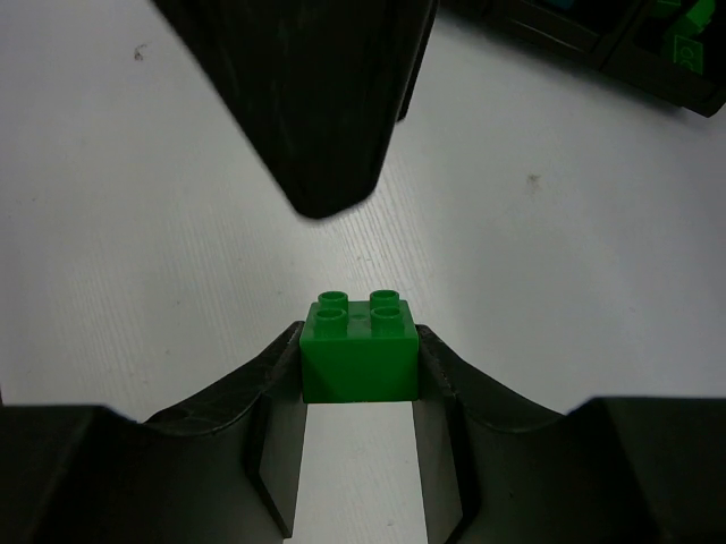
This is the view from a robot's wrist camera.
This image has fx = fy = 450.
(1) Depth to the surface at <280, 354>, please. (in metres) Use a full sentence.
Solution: The surface at <280, 354> has a depth from the camera of 0.112 metres.
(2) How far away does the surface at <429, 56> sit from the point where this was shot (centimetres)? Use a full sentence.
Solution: The surface at <429, 56> has a depth from the camera of 41.6 centimetres.
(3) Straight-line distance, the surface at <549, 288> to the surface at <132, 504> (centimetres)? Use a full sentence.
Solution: The segment joining the surface at <549, 288> and the surface at <132, 504> has a length of 38.1 centimetres.
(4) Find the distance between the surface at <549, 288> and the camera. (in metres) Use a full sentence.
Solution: From the viewpoint of this photo, the surface at <549, 288> is 0.376 metres away.
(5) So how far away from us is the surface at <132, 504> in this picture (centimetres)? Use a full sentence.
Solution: The camera is separated from the surface at <132, 504> by 4.2 centimetres.
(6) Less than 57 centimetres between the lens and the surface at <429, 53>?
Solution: yes
